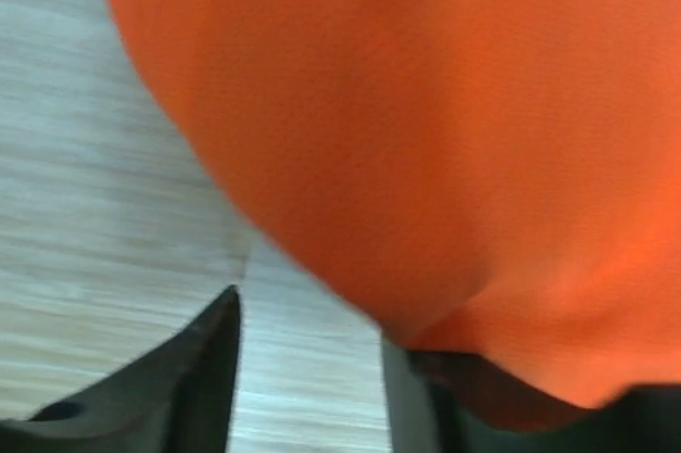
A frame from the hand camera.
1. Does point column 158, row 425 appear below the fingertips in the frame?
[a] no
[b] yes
b
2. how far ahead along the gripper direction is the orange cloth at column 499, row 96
1.6 centimetres.
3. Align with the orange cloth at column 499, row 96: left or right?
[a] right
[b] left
a
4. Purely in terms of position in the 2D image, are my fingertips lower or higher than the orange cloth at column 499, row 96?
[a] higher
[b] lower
b
